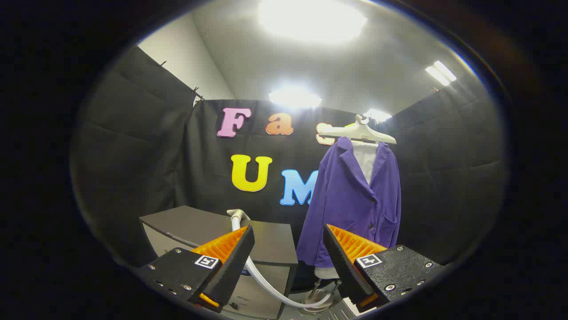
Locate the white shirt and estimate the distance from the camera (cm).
x=366, y=160, 54.0 centimeters
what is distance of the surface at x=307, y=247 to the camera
around 48.0 centimeters
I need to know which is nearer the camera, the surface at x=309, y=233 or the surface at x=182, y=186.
the surface at x=309, y=233
